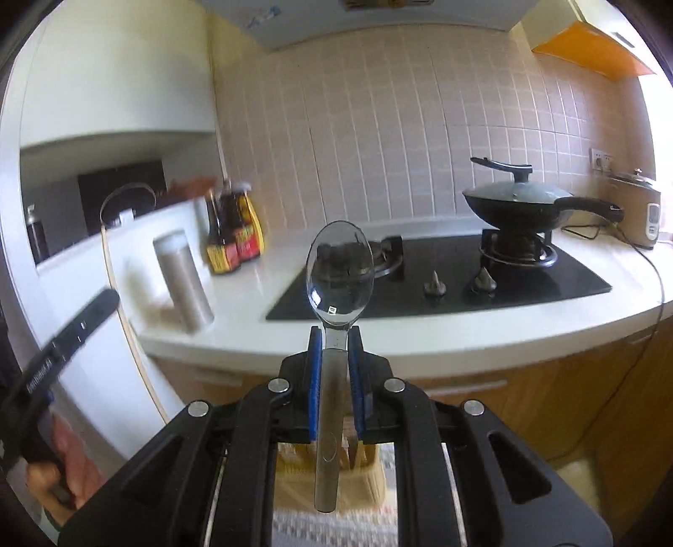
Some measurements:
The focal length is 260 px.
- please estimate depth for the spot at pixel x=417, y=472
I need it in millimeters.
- Roughly 45 millimeters.
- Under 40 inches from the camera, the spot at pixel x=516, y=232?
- yes
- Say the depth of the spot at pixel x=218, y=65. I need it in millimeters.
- Somewhere near 709 millimeters.
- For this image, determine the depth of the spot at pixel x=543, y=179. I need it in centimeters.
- I'd estimate 66.4 centimeters.
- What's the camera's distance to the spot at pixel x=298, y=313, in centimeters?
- About 47.5 centimeters.
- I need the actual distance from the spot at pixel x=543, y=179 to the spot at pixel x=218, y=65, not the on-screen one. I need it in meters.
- They're about 1.325 meters apart.
